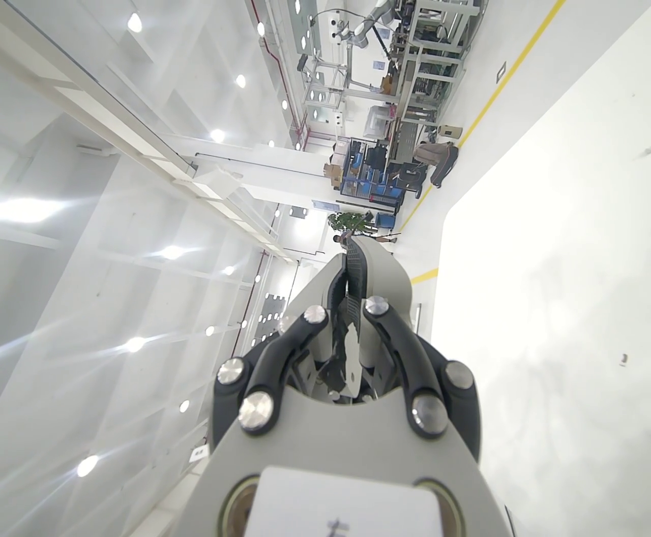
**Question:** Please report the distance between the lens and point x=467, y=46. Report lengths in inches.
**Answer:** Somewhere near 109.1 in.

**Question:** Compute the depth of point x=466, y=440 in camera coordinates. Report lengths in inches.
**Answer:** Roughly 2.3 in from the viewpoint.

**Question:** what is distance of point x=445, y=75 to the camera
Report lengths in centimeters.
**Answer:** Depth: 313.6 cm.

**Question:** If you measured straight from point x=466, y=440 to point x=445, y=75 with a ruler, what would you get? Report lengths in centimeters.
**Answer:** Just about 418.8 cm.

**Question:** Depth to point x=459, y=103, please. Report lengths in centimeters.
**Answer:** Somewhere near 277.2 cm.

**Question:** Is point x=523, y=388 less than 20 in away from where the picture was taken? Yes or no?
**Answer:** yes

